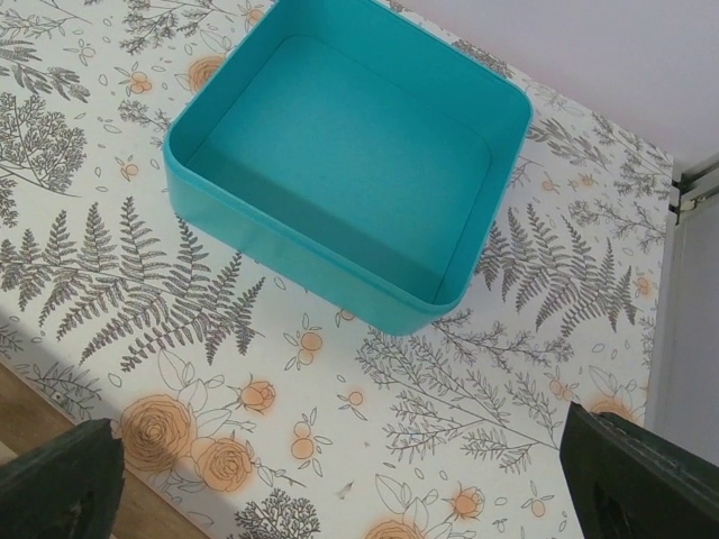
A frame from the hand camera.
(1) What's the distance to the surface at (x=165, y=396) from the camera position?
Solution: About 258 mm from the camera.
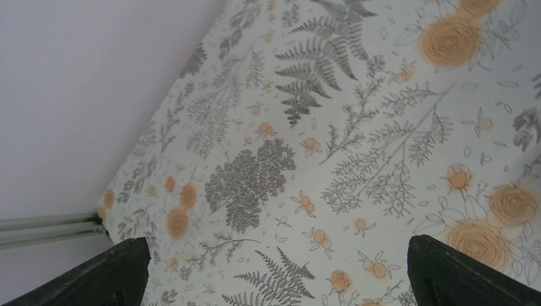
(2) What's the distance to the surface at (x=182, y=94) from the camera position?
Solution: About 390 mm from the camera.
